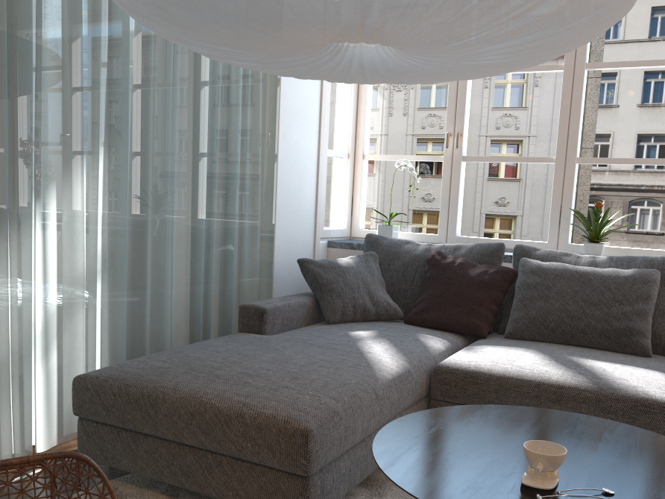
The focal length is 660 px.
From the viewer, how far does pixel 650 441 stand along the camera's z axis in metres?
1.66

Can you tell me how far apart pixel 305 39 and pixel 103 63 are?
46.9 inches

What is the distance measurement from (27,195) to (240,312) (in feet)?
3.64

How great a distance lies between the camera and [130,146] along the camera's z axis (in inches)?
108

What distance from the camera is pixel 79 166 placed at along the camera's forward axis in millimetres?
2511

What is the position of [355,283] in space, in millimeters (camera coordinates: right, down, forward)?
(120, 178, 3462)

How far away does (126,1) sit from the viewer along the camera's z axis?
1.72m

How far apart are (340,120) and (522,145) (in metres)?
26.1

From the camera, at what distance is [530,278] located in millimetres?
3228

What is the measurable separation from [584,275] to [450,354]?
2.50 ft

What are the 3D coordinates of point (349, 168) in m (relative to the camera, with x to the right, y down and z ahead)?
(0.11, -0.54, 4.48)

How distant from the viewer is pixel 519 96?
58844 millimetres

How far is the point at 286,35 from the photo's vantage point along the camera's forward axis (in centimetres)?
169

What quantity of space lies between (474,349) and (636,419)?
767 mm

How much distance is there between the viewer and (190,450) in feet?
6.80

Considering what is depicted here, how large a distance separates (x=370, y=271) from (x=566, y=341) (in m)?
1.09

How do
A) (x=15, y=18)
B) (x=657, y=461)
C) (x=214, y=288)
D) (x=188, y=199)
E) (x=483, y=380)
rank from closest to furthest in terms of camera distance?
1. (x=657, y=461)
2. (x=15, y=18)
3. (x=483, y=380)
4. (x=188, y=199)
5. (x=214, y=288)

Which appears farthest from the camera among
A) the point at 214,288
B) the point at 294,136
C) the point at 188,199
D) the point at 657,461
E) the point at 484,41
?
the point at 294,136

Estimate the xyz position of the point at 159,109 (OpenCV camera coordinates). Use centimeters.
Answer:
(-74, -59, 286)

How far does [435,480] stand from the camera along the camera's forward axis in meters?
1.35

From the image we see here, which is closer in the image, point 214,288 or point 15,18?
point 15,18

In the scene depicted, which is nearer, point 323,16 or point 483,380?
point 323,16

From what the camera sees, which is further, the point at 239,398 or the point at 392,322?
the point at 392,322
